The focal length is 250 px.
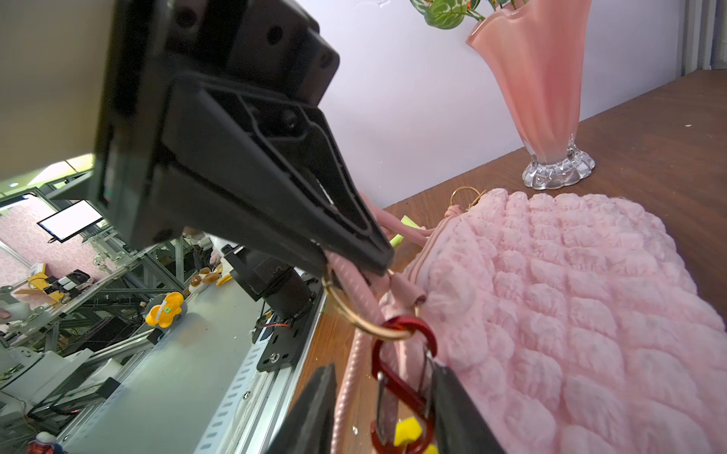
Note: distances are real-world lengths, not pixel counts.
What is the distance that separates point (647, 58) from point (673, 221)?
1.420 feet

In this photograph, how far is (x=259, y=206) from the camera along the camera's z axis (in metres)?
0.086

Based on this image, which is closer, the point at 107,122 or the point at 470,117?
the point at 107,122

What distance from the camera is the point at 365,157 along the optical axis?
62.9 cm

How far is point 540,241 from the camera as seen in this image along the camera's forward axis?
0.636 ft

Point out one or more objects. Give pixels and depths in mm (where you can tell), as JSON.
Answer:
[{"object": "bag", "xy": [570, 314], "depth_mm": 153}, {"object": "pink vase", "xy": [539, 98], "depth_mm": 345}, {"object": "gold ring", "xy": [366, 329]}]

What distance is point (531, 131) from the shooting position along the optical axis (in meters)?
0.386

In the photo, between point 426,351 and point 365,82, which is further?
point 365,82

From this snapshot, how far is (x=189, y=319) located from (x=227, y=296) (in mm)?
127

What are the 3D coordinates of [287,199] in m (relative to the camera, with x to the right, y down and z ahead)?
(-0.029, -0.009, 0.084)

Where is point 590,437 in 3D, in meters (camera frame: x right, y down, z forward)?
(0.099, 0.090, 0.116)

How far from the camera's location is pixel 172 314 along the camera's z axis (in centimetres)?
77.1

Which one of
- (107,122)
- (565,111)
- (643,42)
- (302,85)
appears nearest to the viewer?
(107,122)

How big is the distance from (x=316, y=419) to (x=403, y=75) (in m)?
0.584

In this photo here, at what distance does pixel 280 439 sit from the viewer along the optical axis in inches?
2.49

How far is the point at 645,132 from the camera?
0.402 metres

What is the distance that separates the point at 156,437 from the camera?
0.397 m

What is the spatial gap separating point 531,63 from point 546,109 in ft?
0.214
